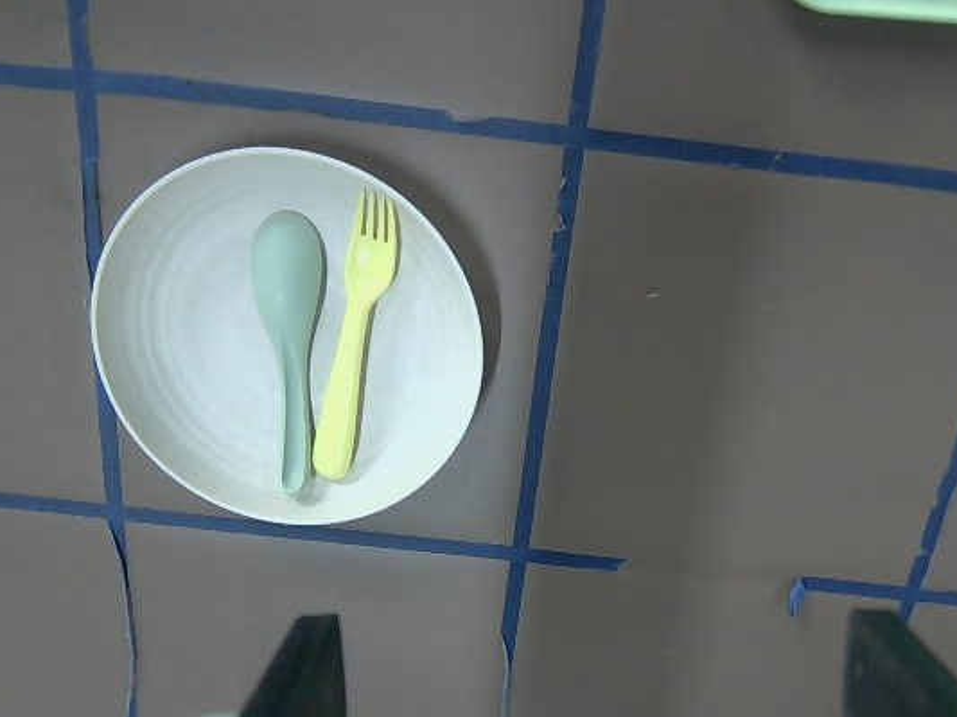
How does the arm need to move the fingertips, in the gripper frame, to reach the spoon at 288,268?
0.14 metres left / 0.06 metres up / 0.28 metres forward.

You're looking through the wrist camera. How would you move to aim straight at the plate at 184,353?
0.20 metres left / 0.02 metres up.

With depth held fixed, what translation aligns the gripper with the fork at 370,259?
0.10 metres left / 0.07 metres up.

How far away along the pointing direction is the fork at 370,259 from the gripper fingertips?
0.28 metres.

